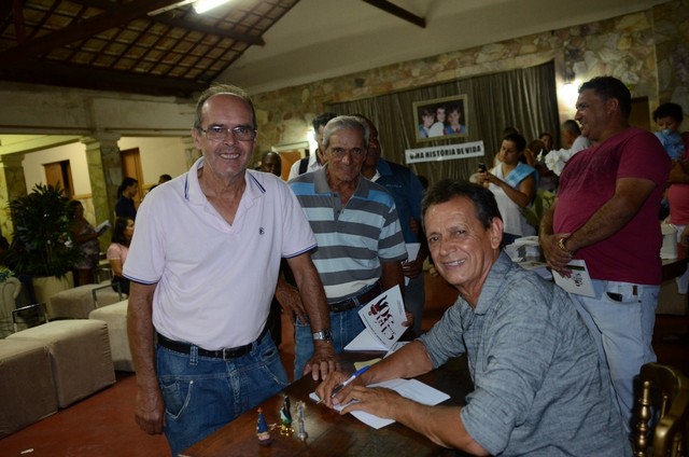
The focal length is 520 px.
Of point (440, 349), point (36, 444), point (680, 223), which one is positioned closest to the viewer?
point (440, 349)

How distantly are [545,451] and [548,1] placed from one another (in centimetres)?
842

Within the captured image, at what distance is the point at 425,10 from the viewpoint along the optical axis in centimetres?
931

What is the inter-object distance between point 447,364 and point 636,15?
7.71 m

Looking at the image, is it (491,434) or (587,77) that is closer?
(491,434)

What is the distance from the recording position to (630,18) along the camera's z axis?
7703mm

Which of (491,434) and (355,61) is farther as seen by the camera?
(355,61)

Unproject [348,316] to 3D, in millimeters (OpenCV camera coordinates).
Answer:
(18, 424, 2512)

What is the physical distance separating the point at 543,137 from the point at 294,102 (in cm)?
526

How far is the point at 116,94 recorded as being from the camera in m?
10.6

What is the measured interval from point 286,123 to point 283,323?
610 cm

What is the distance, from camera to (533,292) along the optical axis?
136cm

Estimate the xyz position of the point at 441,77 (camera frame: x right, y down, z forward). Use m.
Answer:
(1.76, -2.73, 9.39)

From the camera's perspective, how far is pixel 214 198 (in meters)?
1.94

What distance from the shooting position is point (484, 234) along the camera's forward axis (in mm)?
1533

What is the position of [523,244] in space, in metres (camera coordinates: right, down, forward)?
(1.38, 0.12, 4.01)

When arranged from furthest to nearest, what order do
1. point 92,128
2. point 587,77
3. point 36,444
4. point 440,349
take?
1. point 92,128
2. point 587,77
3. point 36,444
4. point 440,349

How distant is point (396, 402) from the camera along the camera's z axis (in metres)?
1.50

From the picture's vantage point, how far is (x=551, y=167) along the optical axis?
497 centimetres

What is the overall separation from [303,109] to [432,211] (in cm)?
981

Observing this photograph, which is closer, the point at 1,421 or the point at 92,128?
the point at 1,421

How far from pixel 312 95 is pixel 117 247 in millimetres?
6202

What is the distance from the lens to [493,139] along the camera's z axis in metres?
9.18
